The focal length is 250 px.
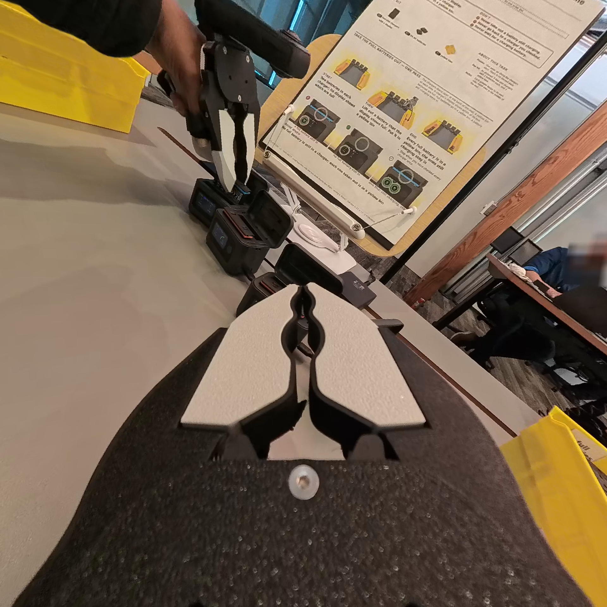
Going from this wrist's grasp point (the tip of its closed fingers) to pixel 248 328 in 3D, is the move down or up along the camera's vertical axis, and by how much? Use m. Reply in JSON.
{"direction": "down", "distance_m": 0.018}

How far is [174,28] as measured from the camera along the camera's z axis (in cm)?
25.7

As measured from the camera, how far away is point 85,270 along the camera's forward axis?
0.219m

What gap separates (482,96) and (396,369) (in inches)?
19.54

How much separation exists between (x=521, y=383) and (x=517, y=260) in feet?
5.401

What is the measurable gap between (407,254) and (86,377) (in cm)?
160.1

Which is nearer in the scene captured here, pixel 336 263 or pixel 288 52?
pixel 288 52

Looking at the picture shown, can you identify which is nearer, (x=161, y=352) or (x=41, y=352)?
(x=41, y=352)

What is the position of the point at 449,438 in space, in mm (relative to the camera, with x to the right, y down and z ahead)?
(35, 32, 60)

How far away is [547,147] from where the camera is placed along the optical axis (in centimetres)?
285.1

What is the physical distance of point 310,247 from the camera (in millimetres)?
514

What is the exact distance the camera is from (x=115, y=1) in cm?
21.3

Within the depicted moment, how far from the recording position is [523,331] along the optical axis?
1.914m

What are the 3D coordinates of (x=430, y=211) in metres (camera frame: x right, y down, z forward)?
(0.192, -0.140, 0.386)

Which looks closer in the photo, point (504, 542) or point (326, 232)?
point (504, 542)

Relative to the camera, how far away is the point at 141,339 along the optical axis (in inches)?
7.95

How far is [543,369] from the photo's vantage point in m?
3.783

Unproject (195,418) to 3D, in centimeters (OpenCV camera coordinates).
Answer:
(-2.7, 2.9, 6.5)

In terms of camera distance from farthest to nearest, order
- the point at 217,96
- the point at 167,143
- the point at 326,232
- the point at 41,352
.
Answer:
the point at 326,232 > the point at 167,143 > the point at 217,96 > the point at 41,352

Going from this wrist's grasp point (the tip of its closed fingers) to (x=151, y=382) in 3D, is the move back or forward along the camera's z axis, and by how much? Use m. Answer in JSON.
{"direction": "forward", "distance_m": 0.039}

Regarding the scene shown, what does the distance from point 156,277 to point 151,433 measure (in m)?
0.230

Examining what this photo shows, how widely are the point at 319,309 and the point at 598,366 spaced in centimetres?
208.1

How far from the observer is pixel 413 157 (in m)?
0.388

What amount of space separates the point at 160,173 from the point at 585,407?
8.384 feet

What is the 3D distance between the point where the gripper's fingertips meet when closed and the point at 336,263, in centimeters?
40.0

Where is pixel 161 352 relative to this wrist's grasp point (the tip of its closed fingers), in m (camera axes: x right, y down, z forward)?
(-0.114, 0.048, 0.059)

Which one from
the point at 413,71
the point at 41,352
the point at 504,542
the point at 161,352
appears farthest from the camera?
the point at 413,71
